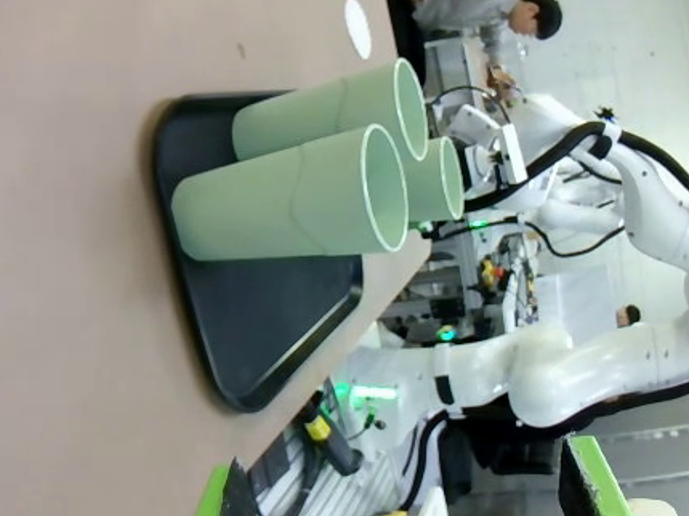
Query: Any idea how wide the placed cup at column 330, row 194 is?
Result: To fit around the placed cup at column 330, row 194, the fingers should spread 7.1cm.
